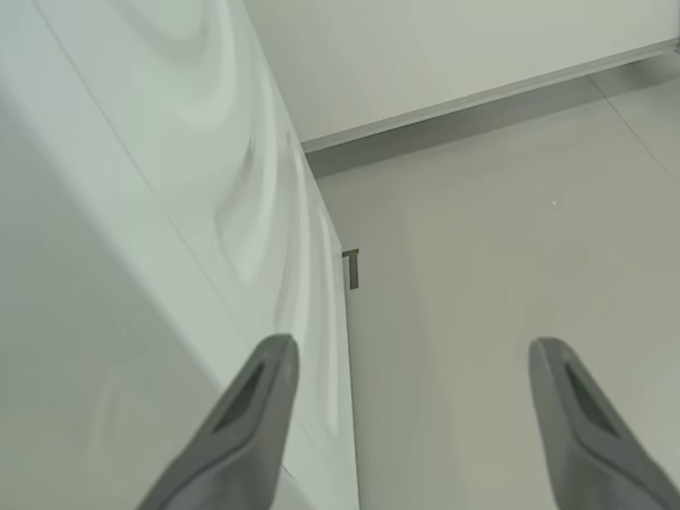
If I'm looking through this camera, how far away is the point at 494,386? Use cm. 55.3 cm
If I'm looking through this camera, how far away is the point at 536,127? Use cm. 87.8 cm
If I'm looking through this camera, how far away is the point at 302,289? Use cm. 50.6 cm
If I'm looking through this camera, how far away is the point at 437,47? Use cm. 79.6 cm
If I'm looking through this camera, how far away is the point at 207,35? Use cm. 43.0 cm
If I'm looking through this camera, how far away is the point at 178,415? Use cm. 30.9 cm
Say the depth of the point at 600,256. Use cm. 63.9 cm
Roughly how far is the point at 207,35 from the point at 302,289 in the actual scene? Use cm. 20.4 cm
